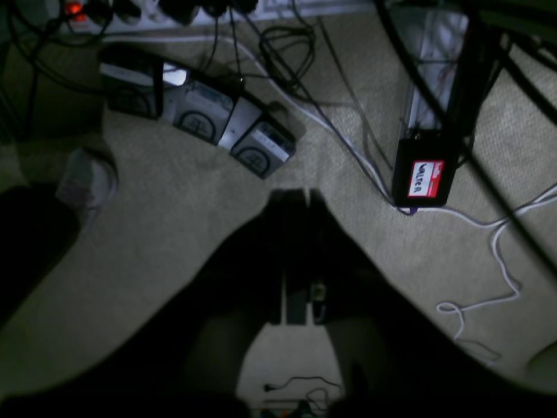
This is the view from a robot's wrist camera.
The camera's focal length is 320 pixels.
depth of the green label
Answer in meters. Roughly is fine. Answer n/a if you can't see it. n/a
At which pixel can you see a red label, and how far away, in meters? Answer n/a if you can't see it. 425,177, 0.53m
